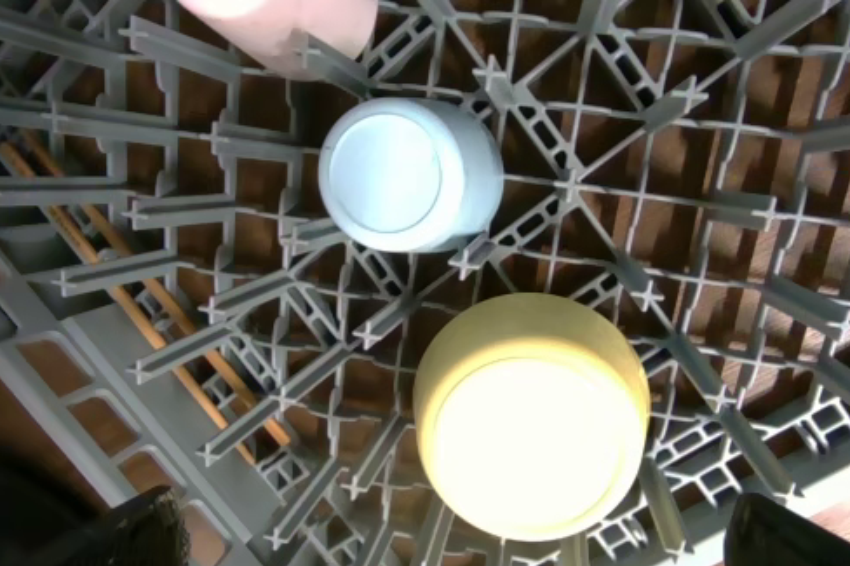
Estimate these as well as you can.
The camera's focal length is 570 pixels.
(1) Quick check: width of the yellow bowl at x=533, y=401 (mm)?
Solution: 100 mm or so.
